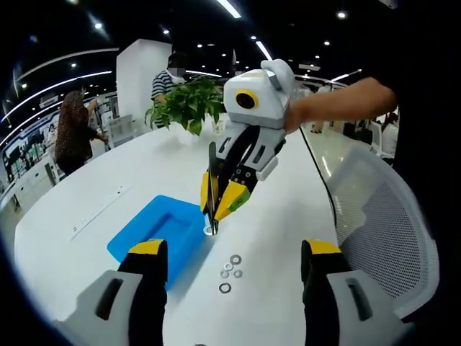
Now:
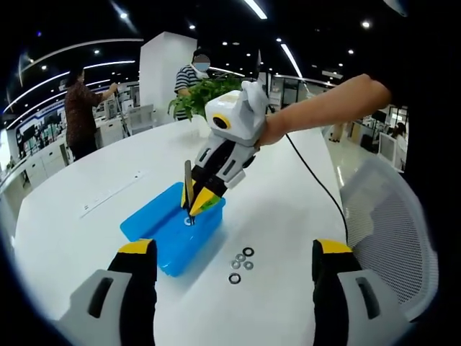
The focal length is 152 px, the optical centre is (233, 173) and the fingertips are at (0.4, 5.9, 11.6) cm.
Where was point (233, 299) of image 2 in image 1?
[225, 307]
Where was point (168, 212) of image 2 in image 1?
[154, 225]
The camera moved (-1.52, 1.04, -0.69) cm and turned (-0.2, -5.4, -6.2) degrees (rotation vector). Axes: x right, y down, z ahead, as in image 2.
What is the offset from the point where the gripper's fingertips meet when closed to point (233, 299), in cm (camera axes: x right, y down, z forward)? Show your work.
Match in image 1: (225, 307)
Lens distortion: too large to triangulate
Depth by eye ≈ 15.8 cm
Right of the camera ≈ 0.0 cm
Down from the camera ≈ 17.4 cm
From the fingertips = (right, down, depth) - fingertips = (0.0, 17.4, 15.8) - (0.4, 5.9, 11.6) = (-0.4, 11.5, 4.2) cm
If I closed now, would that point be between the fingertips? no
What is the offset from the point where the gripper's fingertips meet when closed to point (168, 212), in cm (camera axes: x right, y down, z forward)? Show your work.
Match in image 1: (154, 225)
Lens distortion: too large to triangulate
Depth by eye ≈ 29.3 cm
Right of the camera ≈ -13.7 cm
Down from the camera ≈ 8.1 cm
From the fingertips = (right, down, depth) - fingertips = (-13.7, 8.1, 29.3) - (0.4, 5.9, 11.6) = (-14.1, 2.2, 17.7) cm
If I closed now, would that point be between the fingertips? no
